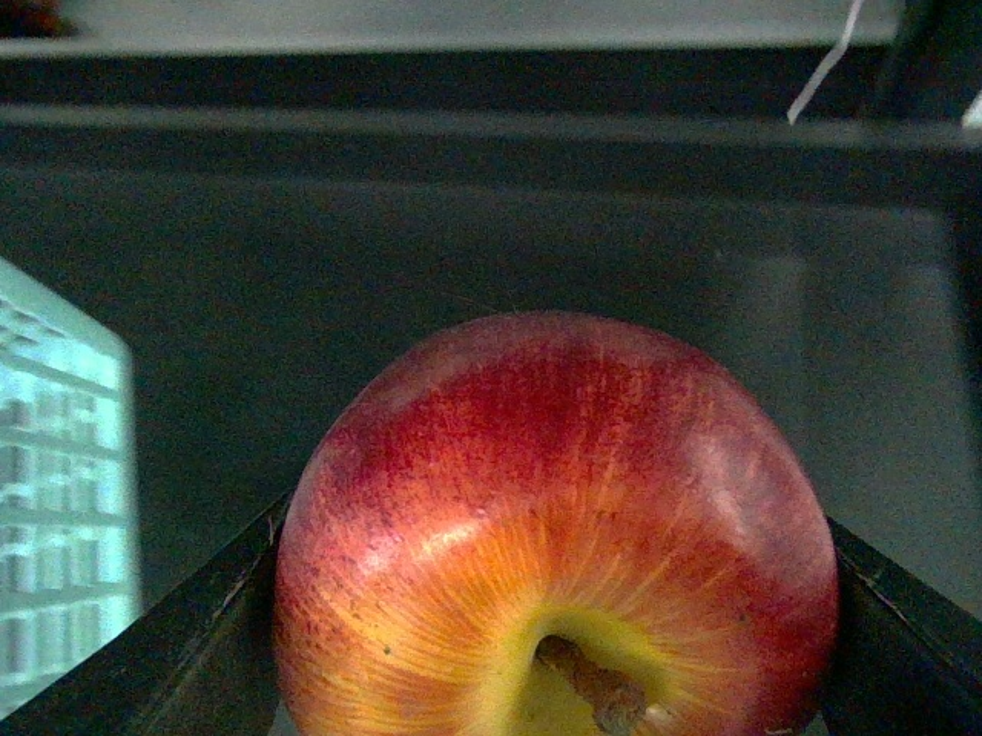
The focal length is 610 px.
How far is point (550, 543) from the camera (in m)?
0.061
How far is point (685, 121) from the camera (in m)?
0.497
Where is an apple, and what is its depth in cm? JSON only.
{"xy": [553, 520], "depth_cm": 6.1}
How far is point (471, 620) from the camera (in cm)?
6.3
